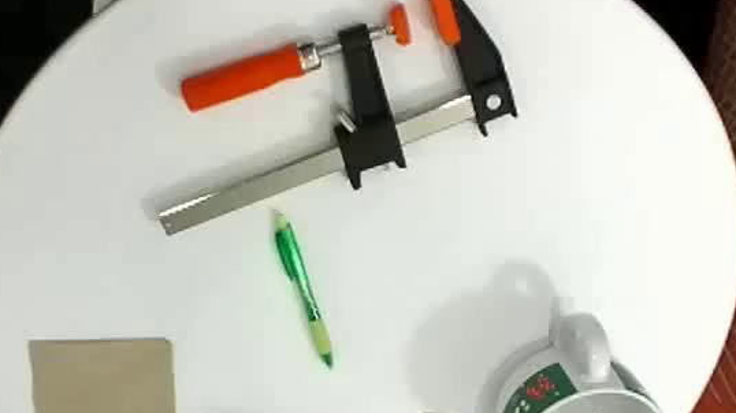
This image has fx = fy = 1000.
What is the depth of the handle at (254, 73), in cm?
64.5
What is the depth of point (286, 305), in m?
0.753
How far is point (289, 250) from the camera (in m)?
0.718
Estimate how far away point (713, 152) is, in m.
0.726
